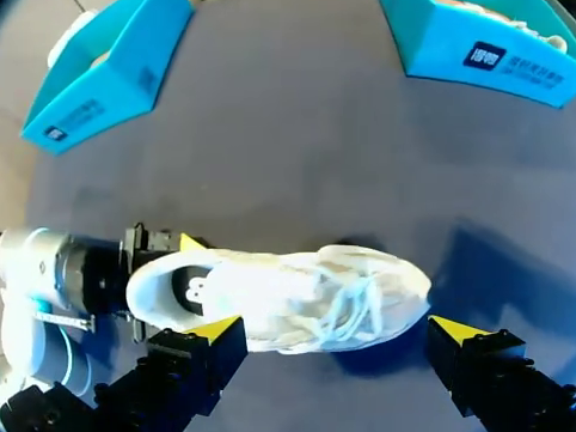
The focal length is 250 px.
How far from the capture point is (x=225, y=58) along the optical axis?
1.167ft

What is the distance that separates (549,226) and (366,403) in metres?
0.372

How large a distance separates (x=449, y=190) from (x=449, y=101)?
0.143 m

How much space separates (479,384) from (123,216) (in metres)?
0.430

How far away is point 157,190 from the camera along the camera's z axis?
0.327 meters

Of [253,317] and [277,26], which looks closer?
[253,317]

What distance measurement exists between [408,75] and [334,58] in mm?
113

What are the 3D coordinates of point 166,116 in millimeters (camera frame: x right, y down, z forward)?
(-202, -158, 351)

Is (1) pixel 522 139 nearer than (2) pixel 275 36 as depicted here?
Yes

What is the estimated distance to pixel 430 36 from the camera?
8.36 inches

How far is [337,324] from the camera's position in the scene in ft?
0.588

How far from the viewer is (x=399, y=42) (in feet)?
0.970

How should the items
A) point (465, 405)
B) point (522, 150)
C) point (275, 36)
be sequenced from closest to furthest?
point (465, 405)
point (522, 150)
point (275, 36)

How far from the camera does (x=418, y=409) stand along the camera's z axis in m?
0.217

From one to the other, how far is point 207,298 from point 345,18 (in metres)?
0.468

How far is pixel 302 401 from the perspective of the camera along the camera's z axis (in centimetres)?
24.6

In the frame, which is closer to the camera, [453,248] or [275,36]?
[453,248]

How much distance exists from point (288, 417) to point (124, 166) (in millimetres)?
437

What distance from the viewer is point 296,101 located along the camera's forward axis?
0.315 metres

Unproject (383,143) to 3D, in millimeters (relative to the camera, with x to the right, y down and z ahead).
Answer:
(114, -92, 286)

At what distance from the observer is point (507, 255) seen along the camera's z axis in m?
0.233

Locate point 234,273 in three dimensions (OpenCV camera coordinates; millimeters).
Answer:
(-42, 44, 189)

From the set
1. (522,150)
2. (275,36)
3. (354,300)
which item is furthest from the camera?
(275,36)
